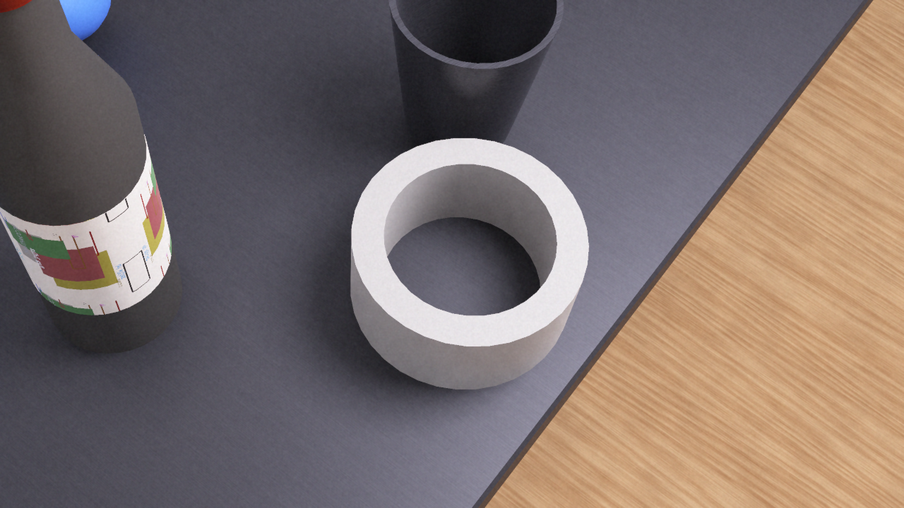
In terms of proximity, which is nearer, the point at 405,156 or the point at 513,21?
the point at 405,156

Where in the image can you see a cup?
(467, 87)

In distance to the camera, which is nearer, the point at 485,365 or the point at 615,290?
the point at 485,365

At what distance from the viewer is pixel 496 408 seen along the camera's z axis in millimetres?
527

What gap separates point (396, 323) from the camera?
0.494 metres

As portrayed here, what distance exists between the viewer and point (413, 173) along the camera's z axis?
52.6cm

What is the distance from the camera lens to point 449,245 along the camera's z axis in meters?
0.565

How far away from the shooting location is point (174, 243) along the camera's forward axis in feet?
1.814

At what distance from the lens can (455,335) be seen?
490 millimetres

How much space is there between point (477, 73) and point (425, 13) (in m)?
0.074

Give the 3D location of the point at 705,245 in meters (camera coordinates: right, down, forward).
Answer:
(0.302, -0.010, 1.398)

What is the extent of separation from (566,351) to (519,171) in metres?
0.086

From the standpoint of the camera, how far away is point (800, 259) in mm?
1400

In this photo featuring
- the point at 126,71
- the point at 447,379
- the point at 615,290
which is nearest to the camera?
the point at 447,379

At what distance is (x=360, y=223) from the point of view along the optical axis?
0.512 m

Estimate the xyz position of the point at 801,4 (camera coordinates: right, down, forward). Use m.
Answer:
(0.195, -0.140, 0.657)

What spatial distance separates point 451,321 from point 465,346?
0.012 metres

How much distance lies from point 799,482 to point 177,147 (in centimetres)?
90.6
